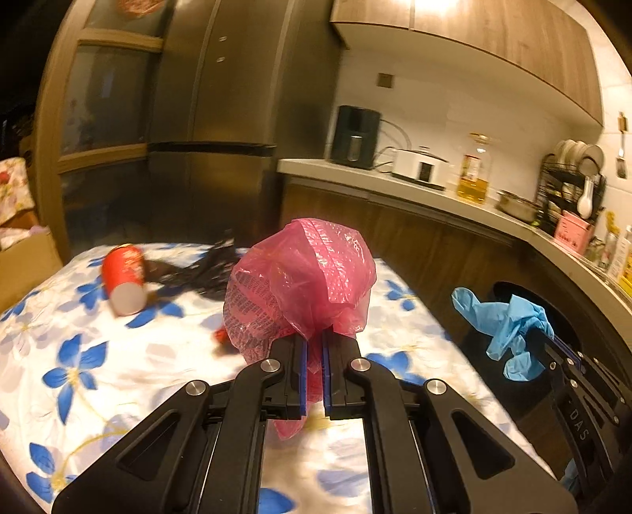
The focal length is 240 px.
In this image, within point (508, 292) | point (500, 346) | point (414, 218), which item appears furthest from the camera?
point (414, 218)

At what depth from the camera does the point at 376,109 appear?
3.759 ft

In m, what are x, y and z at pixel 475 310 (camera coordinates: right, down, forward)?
(0.139, 0.044, 0.174)

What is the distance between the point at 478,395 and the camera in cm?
22.2

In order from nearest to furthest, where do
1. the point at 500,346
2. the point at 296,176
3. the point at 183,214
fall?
the point at 500,346 → the point at 296,176 → the point at 183,214

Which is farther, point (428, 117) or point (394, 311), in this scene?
point (428, 117)

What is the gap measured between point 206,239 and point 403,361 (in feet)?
2.989

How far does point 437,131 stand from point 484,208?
0.581m

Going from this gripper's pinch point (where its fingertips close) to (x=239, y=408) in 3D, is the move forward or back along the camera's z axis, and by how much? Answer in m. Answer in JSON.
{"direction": "back", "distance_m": 0.075}

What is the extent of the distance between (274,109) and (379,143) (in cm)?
72.2

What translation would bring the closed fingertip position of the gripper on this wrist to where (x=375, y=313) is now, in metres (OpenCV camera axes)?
(0.097, 0.051, 0.239)

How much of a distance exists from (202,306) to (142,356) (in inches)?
4.41

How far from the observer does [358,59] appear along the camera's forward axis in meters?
1.049

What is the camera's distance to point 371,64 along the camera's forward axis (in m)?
1.043

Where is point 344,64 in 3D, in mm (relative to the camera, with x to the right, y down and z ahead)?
(174, -1137, 1087)

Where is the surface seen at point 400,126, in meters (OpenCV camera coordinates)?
(0.474, -0.724, 1.141)

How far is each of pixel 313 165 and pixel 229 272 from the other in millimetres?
624

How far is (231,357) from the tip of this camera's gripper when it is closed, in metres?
0.151

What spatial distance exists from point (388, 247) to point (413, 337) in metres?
0.577

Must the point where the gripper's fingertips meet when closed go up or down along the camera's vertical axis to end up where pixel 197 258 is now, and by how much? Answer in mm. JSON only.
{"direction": "up", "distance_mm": 35}

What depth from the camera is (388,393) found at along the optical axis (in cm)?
6.2

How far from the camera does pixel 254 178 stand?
79.1cm

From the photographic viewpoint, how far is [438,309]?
0.880 meters

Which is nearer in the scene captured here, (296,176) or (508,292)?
(508,292)

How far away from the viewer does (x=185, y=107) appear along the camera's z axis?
0.758 m

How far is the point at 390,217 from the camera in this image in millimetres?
822

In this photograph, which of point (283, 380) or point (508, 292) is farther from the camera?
point (508, 292)
